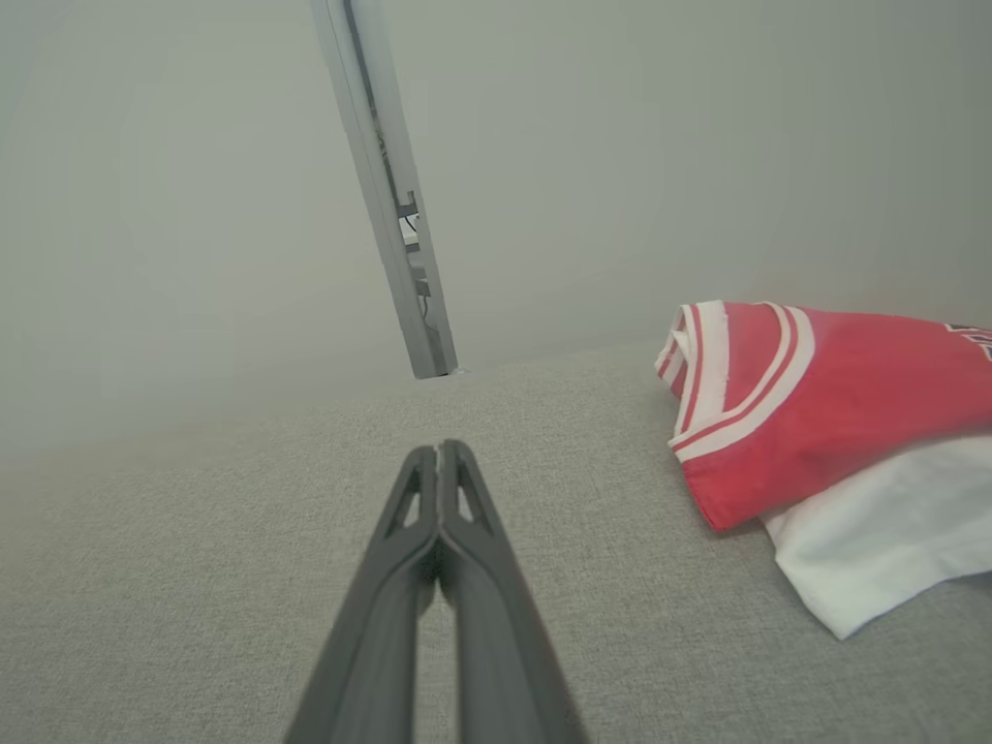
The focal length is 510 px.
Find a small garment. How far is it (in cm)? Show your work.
Pixel: (966, 507)
Opposite edges: (913, 448), (961, 575)
Apparent size = √((961 − 913)² + (575 − 448)²) = 136 px
Real size ≈ 5.4 cm
Distance = focal length × real size / apparent size = 510 × 5.4 / 136 = 20.2 cm
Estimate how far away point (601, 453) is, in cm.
30.1
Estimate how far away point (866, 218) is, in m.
0.605
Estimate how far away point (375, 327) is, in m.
0.726
